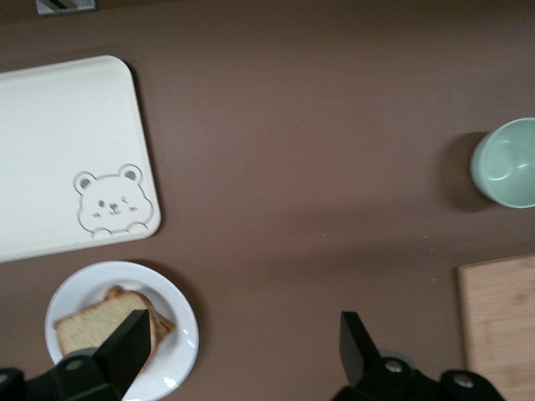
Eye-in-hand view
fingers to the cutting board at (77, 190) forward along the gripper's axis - 33 cm
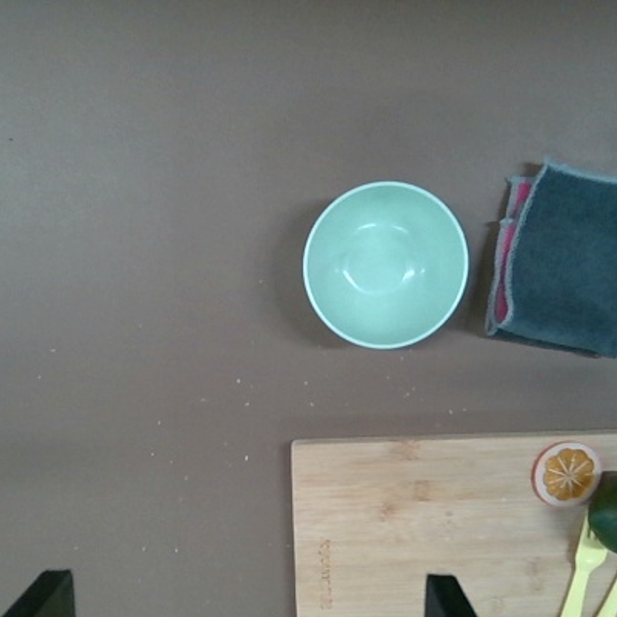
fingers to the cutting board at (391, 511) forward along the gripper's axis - 34 cm
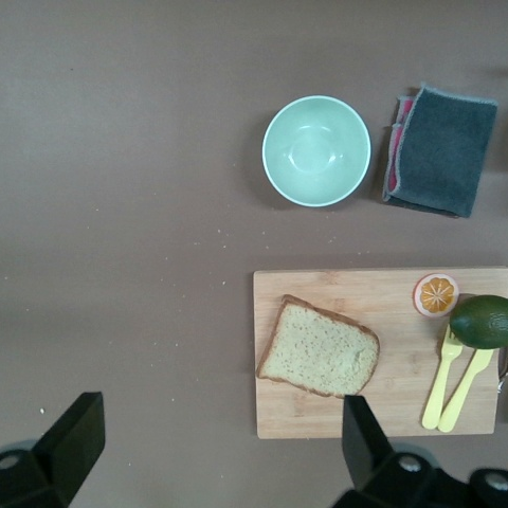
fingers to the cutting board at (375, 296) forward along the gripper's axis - 36 cm
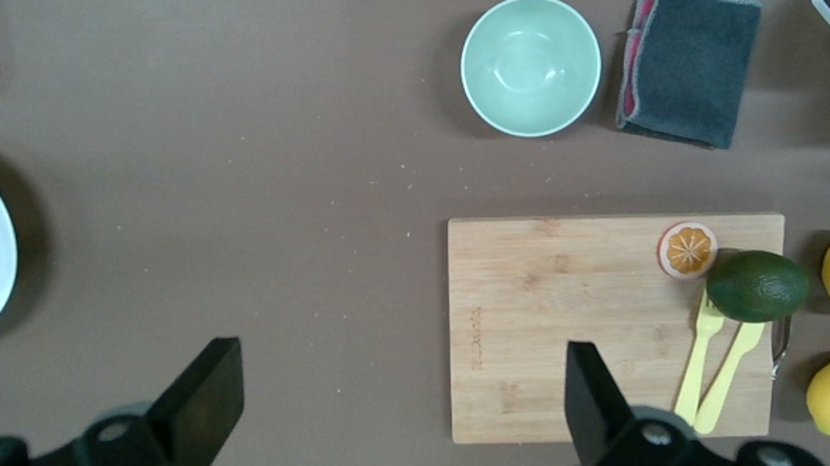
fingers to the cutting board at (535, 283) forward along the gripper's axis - 36 cm
